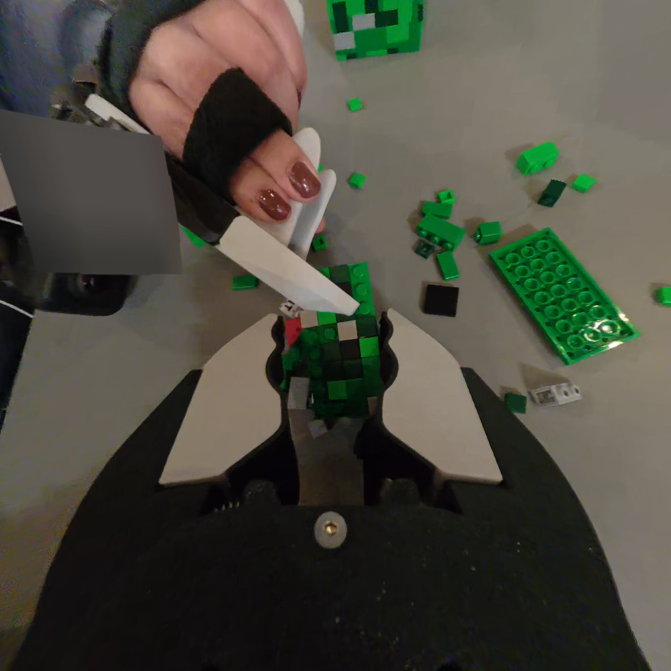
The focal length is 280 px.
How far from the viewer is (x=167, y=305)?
18.6 centimetres

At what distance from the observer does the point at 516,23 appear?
0.656 feet

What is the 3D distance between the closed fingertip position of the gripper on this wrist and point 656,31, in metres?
0.27

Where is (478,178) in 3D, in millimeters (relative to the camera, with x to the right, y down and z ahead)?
(85, -94, 169)

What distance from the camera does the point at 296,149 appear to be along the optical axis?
0.10m

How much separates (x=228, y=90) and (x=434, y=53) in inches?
7.99

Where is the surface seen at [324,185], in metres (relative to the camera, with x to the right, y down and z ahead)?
(-0.005, -0.073, 0.137)

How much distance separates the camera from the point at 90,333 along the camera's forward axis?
0.627 ft

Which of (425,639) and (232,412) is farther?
(232,412)

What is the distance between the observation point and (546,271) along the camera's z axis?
13.8 centimetres

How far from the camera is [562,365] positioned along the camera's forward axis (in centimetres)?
13.0

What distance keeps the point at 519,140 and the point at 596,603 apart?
0.709 feet

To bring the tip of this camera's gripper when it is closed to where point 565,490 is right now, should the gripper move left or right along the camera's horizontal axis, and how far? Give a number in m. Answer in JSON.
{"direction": "right", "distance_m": 0.050}

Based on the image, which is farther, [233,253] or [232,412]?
[233,253]

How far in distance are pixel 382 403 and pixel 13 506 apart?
0.753 feet

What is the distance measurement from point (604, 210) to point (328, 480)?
0.650 ft

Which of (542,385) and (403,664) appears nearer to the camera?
(403,664)

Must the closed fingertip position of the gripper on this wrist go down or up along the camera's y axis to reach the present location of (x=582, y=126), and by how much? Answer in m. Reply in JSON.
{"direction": "up", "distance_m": 0.113}

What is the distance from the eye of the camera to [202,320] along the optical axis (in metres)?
0.18

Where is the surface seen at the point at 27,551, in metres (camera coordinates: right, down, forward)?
(-0.167, 0.117, 0.153)

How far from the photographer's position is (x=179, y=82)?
0.10 m

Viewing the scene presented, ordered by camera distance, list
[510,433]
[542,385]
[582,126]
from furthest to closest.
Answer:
[582,126], [542,385], [510,433]

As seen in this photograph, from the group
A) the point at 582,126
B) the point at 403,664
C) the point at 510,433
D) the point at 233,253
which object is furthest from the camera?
the point at 582,126

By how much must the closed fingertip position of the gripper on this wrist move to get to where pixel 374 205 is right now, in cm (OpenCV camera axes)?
(2.6, -7.3, 3.4)

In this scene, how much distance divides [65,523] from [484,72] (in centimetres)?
37.8

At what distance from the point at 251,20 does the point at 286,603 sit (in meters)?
0.17

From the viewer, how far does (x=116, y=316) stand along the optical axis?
7.54 inches
